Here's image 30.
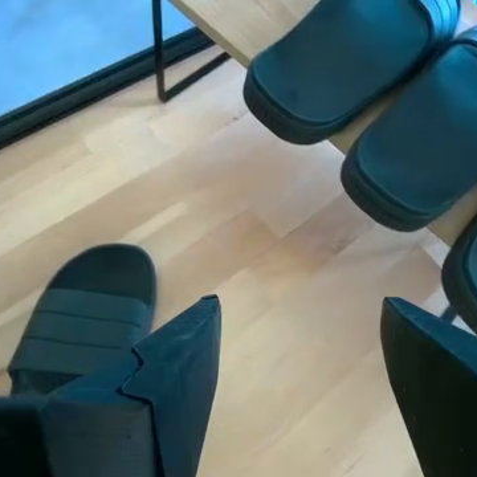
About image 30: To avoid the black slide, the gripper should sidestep left.
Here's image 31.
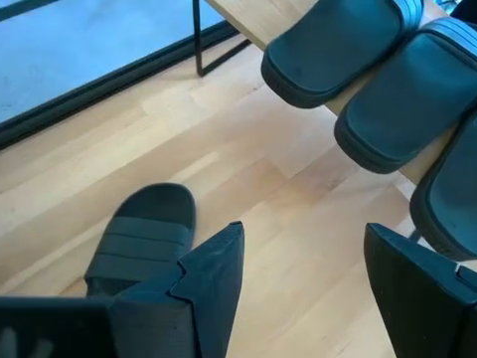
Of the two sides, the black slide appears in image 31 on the right.
